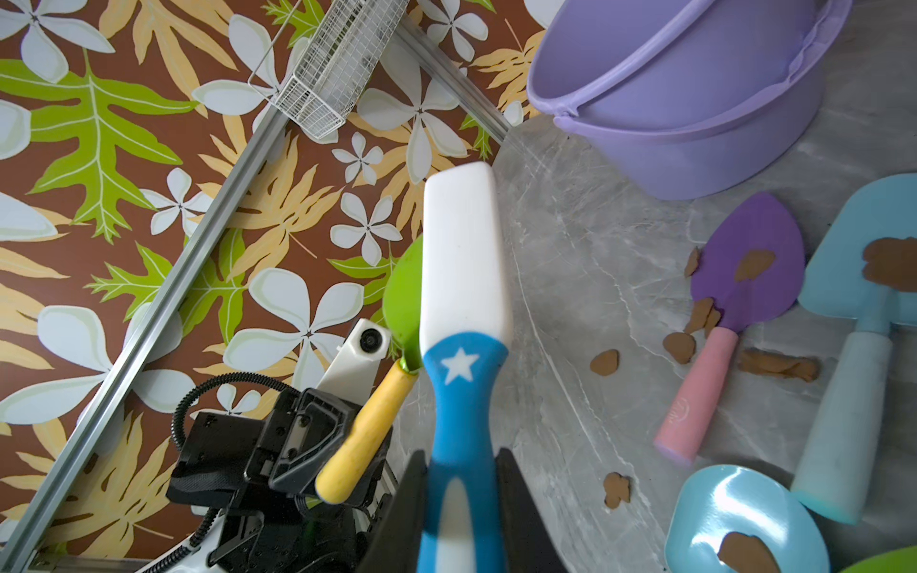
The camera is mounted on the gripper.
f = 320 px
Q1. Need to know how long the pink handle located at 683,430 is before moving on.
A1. 10.3 cm

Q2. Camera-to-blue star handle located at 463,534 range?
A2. 7.1 cm

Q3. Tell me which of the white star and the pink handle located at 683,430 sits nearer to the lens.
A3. The white star

